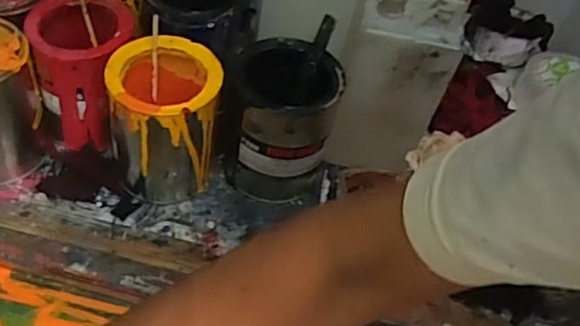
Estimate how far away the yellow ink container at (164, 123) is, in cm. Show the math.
Edge pixels: (163, 35), (163, 204)
Physical span ≈ 17.7 cm
Span in pixels = 204 - 35 = 169 px
Focal length ≈ 590 px
Depth = focal length · physical span / span in pixels = 590 · 17.7 / 169 = 61.8 cm
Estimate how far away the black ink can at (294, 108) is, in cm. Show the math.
Edge pixels: (293, 38), (283, 202)
Physical span ≈ 17.4 cm
Span in pixels = √((293 - 283)² + (202 - 38)²) = 164 px
Depth = focal length · physical span / span in pixels = 590 · 17.4 / 164 = 62.6 cm
